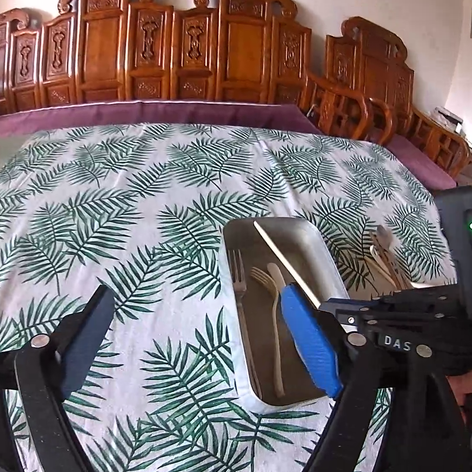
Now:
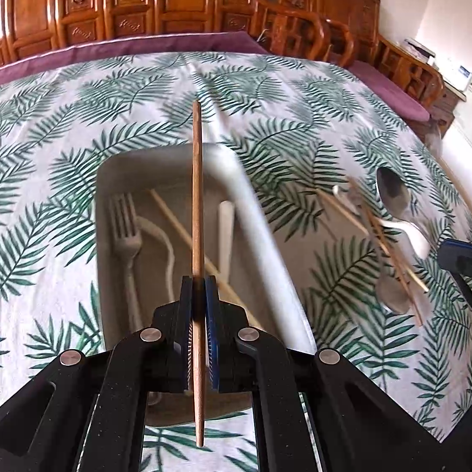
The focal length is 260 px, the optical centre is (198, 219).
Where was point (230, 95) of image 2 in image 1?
[298, 174]
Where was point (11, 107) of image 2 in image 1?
[101, 152]
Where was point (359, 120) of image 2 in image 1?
[396, 198]
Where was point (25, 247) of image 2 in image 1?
[141, 280]
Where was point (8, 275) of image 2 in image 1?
[124, 301]
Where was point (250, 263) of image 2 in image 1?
hidden
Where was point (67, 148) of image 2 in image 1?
[170, 204]
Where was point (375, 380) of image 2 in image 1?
hidden
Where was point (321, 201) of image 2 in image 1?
[368, 265]
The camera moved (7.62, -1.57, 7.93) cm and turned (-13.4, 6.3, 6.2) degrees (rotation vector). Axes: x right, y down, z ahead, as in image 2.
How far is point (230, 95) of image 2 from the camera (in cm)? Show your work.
In image 1: (298, 174)
Lens distortion: too large to triangulate
Depth by eye ≈ 39.4 cm
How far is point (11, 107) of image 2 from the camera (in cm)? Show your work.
In image 1: (101, 152)
Lens distortion: too large to triangulate
Depth by eye ≈ 36.0 cm
